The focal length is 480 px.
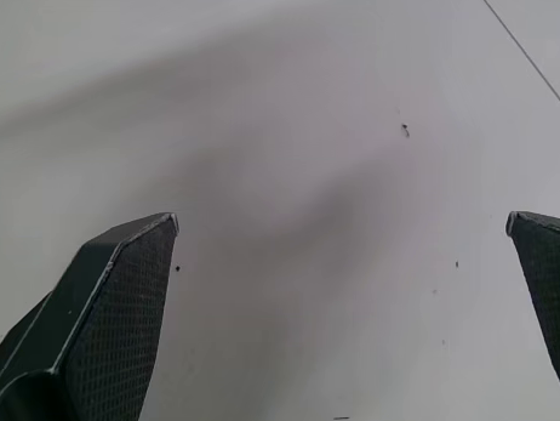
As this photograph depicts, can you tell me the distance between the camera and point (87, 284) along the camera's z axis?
0.217 feet

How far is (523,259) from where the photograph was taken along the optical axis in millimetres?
99

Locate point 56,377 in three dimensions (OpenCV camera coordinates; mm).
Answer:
(-27, 20, 56)

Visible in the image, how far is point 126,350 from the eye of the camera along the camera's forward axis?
2.91 inches

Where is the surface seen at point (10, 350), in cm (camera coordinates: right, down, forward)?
(-3.4, 1.7, 5.9)

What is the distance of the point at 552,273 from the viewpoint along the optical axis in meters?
0.09

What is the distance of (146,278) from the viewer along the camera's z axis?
8.4 cm

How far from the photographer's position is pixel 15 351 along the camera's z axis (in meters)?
0.06

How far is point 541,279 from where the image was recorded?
0.09 meters

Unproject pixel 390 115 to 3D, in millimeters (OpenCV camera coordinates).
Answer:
(53, -45, 229)

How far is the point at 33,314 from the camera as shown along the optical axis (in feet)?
0.21

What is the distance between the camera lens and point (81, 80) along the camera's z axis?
0.580 feet
